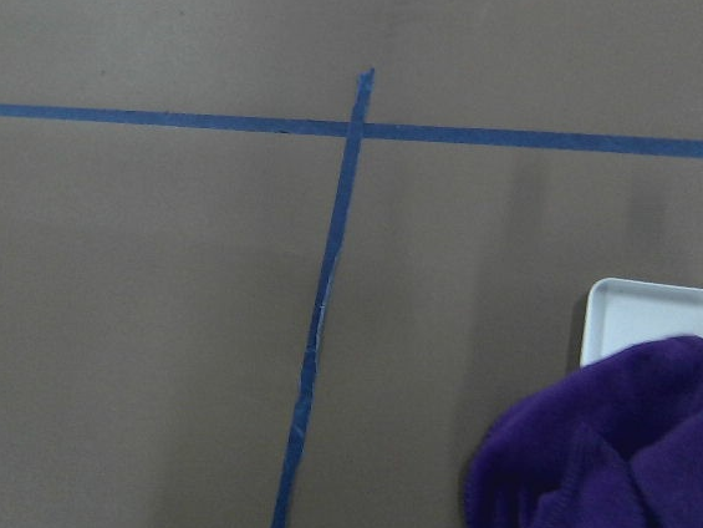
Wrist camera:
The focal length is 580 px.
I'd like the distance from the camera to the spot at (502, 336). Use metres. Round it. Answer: Looks like 0.31 metres.
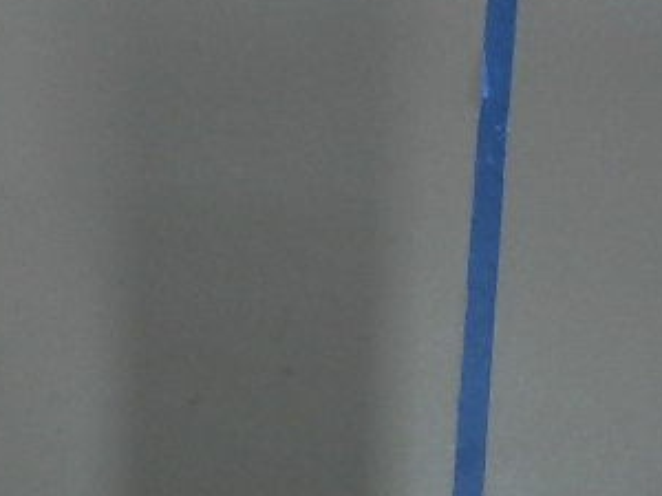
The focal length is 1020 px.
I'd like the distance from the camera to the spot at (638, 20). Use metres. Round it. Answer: Looks like 0.32 metres.
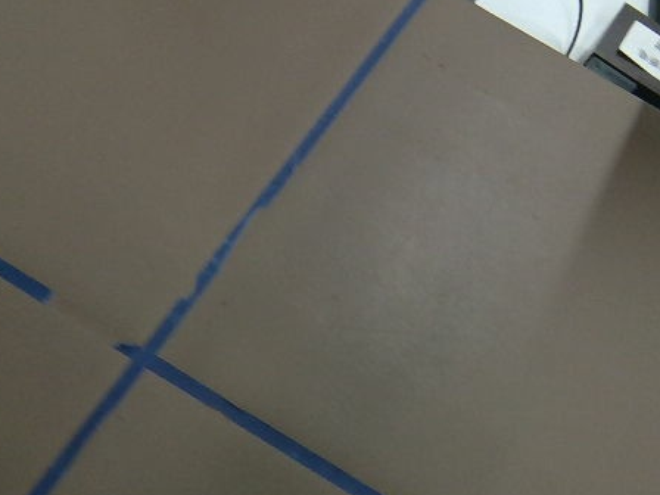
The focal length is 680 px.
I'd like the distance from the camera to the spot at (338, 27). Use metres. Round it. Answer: Looks like 0.56 metres.
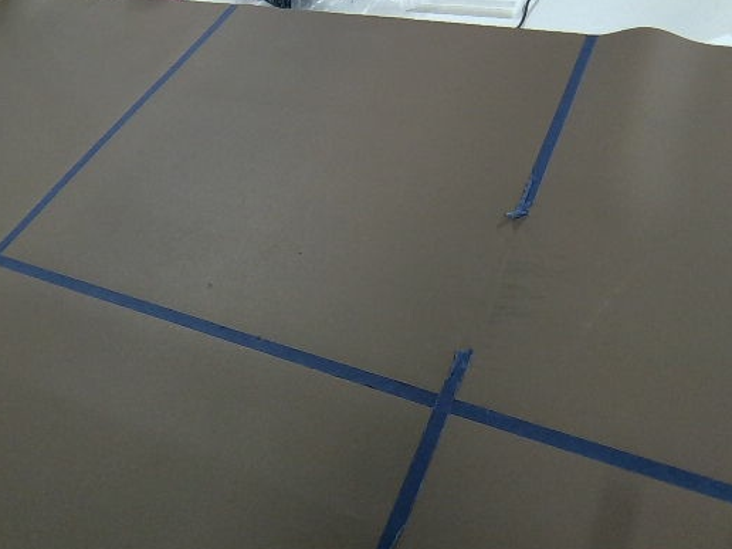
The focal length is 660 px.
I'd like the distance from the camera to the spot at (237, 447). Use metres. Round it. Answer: Looks like 0.40 metres.
